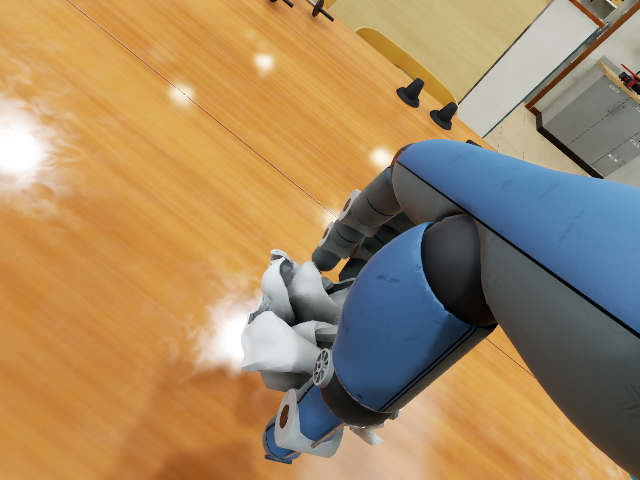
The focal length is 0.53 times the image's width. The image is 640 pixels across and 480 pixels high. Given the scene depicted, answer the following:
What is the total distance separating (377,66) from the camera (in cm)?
107.0

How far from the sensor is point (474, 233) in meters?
0.109

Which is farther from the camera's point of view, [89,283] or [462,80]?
[462,80]

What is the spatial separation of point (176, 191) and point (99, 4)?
0.418 metres

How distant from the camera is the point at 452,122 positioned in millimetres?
1109

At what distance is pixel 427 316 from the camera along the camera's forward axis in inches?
4.46

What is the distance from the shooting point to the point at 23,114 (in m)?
0.428

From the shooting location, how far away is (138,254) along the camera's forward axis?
0.400 metres

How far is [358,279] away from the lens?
13.6 centimetres

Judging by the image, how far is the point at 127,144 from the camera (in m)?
0.476

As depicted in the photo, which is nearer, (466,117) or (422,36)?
(422,36)

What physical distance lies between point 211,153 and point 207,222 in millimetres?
133

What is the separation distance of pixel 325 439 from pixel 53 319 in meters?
0.298

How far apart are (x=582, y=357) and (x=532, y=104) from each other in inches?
238.89

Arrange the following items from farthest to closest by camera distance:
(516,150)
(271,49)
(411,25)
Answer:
(516,150), (411,25), (271,49)

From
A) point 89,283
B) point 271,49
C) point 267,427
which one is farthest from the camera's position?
point 271,49

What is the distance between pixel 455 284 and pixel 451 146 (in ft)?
0.235

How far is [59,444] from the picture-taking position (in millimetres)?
283

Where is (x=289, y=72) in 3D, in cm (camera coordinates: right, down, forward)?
(-6.9, -38.0, 79.4)

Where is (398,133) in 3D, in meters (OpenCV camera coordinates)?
(0.198, -0.269, 0.885)

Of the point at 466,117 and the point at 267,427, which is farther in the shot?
the point at 466,117

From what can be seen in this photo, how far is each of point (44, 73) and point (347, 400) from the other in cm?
58.7

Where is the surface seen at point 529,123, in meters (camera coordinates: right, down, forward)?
(2.787, -1.550, 4.659)
